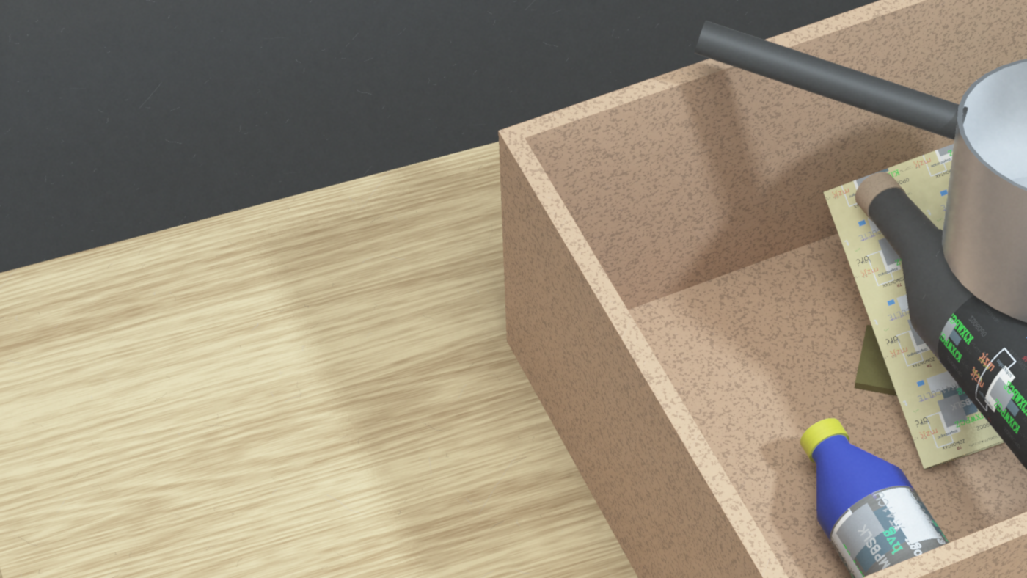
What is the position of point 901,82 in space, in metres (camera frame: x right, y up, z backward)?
(0.264, 0.141, -1.720)

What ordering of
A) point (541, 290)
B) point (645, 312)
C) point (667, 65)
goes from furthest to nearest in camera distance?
point (667, 65)
point (645, 312)
point (541, 290)

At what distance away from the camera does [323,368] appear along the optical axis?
5.778 feet

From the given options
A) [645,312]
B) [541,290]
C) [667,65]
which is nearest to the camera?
[541,290]

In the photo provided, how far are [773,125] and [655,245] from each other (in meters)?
0.119

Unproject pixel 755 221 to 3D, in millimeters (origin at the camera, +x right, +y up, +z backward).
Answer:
(169, 47, -1769)

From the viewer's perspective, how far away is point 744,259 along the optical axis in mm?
1798

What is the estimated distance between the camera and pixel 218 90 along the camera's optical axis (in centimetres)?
202.4

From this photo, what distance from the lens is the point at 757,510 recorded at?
5.499ft

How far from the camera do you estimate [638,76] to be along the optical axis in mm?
2177

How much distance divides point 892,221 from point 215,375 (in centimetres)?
47.9

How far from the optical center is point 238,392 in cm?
175.0

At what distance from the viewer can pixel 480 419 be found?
1731 millimetres

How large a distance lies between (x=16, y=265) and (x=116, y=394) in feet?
1.276

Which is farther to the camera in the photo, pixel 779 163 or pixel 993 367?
pixel 779 163

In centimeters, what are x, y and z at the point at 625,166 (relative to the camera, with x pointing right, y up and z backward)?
(7.4, 8.0, -166.1)

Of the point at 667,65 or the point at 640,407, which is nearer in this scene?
the point at 640,407

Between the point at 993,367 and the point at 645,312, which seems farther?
the point at 645,312

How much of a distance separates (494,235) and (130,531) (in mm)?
348

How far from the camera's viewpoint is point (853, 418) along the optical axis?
172.1 cm

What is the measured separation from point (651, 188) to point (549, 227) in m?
0.147

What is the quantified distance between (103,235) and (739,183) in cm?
62.7

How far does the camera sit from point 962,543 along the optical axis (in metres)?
1.401
